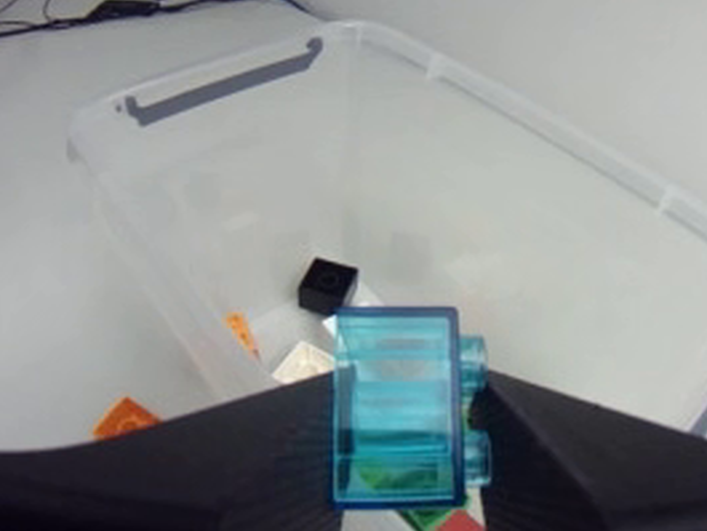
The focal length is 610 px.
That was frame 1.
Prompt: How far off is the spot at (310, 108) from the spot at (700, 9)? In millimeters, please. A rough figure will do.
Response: 325

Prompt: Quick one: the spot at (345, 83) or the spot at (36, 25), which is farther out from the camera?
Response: spot at (36, 25)

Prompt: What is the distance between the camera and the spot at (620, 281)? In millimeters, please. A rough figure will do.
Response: 256

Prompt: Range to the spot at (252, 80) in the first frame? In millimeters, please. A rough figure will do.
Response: 317

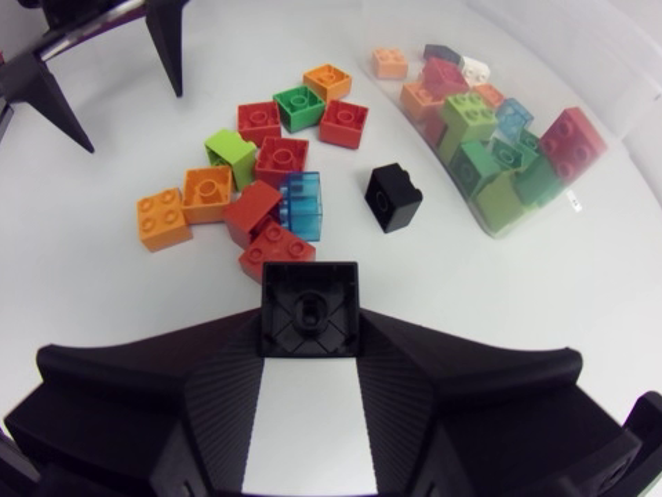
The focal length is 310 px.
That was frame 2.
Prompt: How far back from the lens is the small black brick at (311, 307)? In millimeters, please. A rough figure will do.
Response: 98

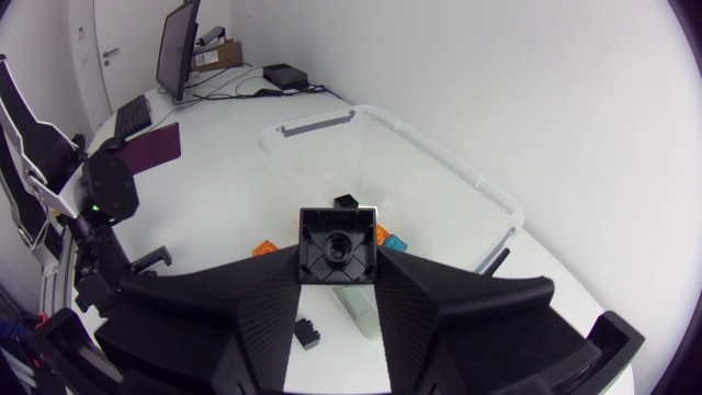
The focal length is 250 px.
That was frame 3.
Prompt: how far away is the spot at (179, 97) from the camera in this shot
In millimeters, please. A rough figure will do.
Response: 693

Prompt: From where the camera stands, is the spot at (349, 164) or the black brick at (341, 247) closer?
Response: black brick at (341, 247)

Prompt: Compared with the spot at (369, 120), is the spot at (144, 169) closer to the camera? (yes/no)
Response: No.

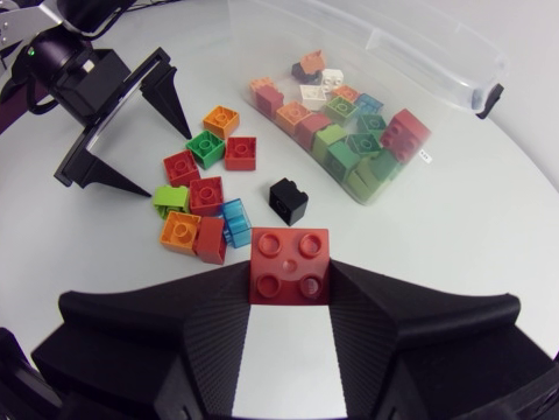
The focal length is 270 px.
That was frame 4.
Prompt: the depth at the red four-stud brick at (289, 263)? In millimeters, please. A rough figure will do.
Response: 97

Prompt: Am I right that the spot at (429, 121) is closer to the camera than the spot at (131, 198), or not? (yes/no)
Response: Yes.

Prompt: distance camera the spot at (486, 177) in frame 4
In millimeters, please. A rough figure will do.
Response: 308

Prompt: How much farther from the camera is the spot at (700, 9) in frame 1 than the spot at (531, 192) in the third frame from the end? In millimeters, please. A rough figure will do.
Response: 239

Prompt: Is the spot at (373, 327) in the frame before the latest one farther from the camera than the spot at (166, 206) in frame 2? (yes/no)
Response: Yes.

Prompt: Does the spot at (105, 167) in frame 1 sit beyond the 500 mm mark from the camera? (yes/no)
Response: No.

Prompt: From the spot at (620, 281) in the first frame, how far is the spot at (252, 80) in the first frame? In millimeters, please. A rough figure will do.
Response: 216

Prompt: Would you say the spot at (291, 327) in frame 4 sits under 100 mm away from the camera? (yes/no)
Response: No.

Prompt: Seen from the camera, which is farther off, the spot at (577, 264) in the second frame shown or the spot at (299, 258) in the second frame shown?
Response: spot at (577, 264) in the second frame shown

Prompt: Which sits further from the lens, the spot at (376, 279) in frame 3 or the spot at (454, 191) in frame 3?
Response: spot at (454, 191) in frame 3

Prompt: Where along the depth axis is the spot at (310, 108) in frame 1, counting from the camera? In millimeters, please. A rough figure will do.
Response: 350

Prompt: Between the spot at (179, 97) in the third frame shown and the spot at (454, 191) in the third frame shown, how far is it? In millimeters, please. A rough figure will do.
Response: 867

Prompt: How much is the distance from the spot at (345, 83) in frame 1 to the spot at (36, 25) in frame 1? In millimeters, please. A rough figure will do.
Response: 691

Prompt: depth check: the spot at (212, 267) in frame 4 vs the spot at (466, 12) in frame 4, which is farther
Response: spot at (466, 12) in frame 4

